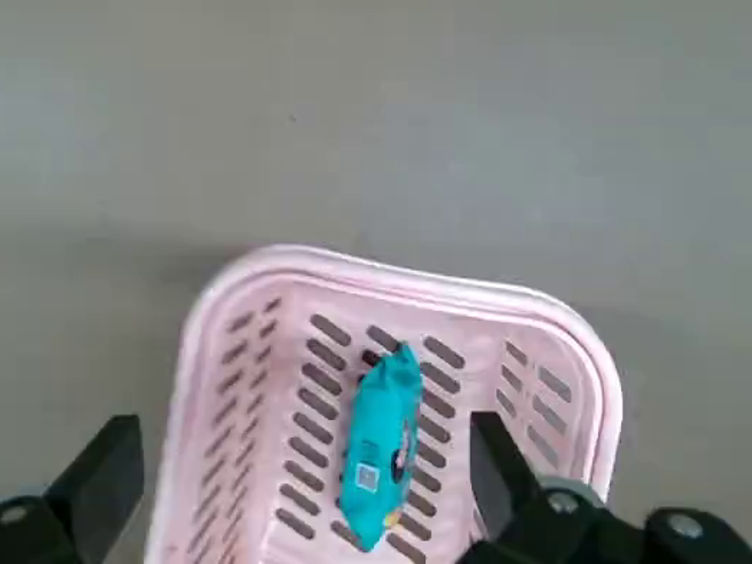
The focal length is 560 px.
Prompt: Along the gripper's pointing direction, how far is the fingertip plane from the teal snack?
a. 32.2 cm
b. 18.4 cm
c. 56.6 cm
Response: b

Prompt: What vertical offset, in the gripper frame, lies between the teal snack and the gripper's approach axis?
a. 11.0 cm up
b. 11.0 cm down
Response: b

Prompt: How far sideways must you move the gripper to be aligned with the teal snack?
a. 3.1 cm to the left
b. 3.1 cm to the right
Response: b

